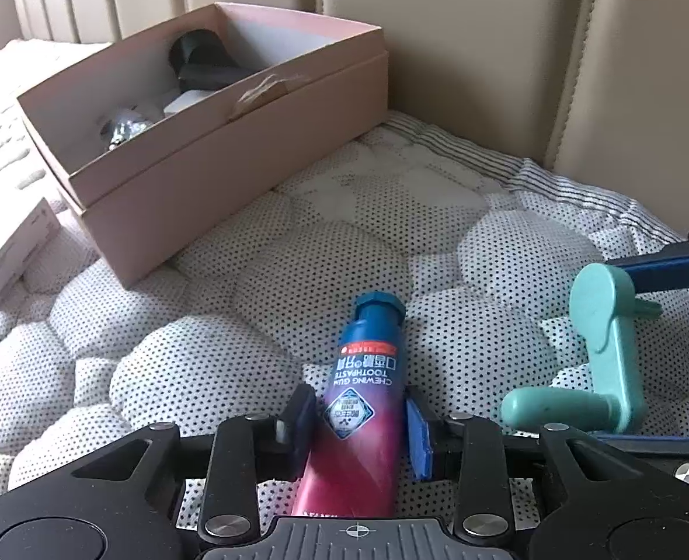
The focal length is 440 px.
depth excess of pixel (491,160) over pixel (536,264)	2.5 inches
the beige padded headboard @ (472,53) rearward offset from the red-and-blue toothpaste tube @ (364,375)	3.4 inches
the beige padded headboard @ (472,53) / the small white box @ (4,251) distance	11.7 inches
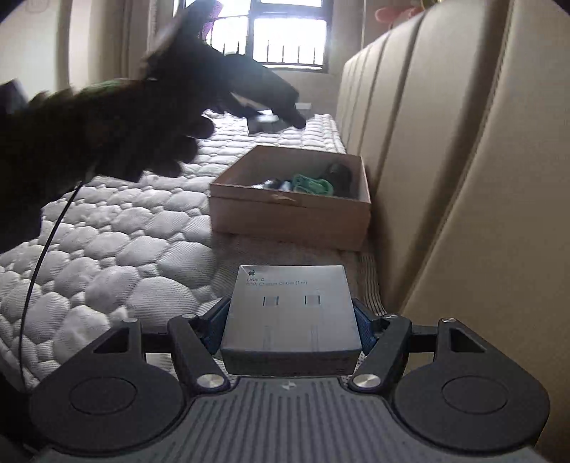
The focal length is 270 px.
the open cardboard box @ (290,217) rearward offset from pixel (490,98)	8.1 inches
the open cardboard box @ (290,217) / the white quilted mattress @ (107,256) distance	9.5 inches
